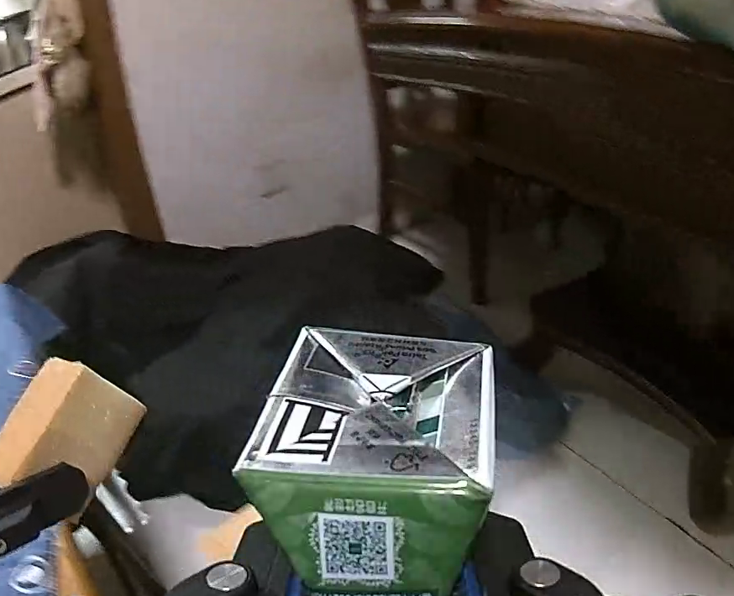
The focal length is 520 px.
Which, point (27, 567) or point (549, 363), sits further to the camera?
point (549, 363)

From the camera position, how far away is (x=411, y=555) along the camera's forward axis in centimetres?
7.1

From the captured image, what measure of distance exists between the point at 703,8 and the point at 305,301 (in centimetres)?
87.4

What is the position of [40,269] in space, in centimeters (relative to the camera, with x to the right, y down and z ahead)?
(-79.7, -9.1, 107.9)

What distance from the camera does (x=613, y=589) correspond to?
618mm

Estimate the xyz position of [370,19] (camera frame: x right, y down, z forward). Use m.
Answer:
(0.002, -0.306, 0.505)

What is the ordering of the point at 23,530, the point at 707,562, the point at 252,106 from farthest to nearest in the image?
the point at 252,106, the point at 707,562, the point at 23,530

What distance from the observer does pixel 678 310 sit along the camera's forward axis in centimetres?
75.3

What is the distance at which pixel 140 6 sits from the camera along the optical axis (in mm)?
918

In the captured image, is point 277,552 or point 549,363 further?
point 549,363

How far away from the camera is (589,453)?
0.846 meters

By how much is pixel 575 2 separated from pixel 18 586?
3.471ft

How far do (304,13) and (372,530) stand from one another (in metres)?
1.343

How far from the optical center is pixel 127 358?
0.957 metres

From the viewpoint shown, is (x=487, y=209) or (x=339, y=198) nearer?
(x=487, y=209)

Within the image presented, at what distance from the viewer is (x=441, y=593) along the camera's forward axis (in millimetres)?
76

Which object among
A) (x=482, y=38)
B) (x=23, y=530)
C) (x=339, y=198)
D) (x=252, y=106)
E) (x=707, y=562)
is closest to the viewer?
(x=23, y=530)

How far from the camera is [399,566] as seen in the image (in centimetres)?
7.2

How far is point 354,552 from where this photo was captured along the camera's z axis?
0.072 meters

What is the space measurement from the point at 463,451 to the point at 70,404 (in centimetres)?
12.5

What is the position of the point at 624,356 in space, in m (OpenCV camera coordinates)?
(0.438, 0.091, 0.795)

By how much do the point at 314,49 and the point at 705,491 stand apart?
1304 millimetres

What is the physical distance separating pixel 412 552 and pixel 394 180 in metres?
1.402
